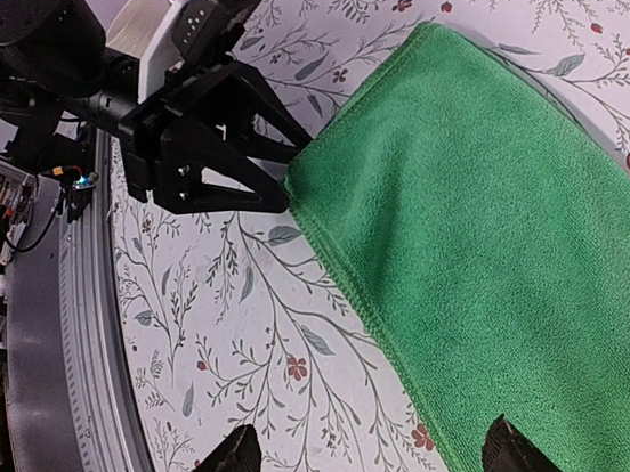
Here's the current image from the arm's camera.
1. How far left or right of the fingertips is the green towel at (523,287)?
Right 0.070 meters
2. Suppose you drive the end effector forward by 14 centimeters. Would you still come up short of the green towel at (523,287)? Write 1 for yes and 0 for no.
0
